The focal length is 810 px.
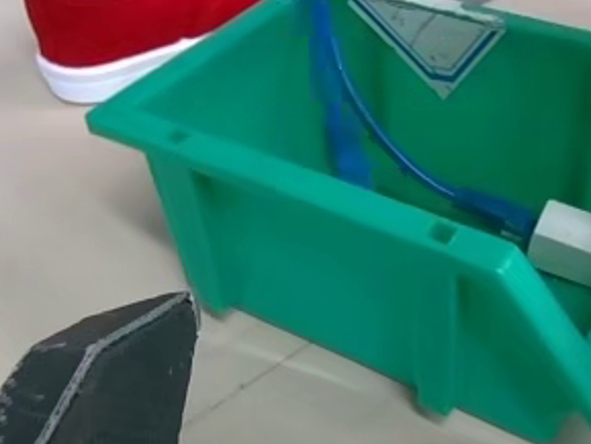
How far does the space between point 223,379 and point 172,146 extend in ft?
0.258

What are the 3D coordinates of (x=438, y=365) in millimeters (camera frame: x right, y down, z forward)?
(40, 40, 223)

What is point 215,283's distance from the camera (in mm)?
276

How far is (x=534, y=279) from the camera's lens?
7.37 inches

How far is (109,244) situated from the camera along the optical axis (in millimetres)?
330

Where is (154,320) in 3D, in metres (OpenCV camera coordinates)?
(-0.015, 0.011, 0.088)

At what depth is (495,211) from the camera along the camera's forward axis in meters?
0.291

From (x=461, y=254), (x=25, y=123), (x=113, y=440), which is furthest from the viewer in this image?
(x=25, y=123)

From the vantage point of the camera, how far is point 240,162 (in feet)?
0.746

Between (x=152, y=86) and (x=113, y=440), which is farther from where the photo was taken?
(x=152, y=86)

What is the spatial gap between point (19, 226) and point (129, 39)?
0.369 ft

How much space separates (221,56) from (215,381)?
4.18 inches

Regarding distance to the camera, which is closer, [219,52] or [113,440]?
[113,440]

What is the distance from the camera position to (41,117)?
431mm

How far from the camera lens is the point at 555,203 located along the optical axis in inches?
10.85

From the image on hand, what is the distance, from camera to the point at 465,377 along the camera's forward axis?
22.7 centimetres

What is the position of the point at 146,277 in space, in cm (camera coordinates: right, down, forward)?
(-5.5, 2.1, 31.0)

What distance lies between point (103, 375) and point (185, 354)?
2.2cm

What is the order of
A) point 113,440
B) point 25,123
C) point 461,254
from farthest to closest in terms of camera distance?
point 25,123 > point 461,254 > point 113,440

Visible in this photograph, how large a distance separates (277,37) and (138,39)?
0.469ft

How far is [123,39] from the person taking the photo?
410mm

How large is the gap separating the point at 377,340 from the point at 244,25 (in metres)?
0.117

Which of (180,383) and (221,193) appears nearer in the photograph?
(180,383)
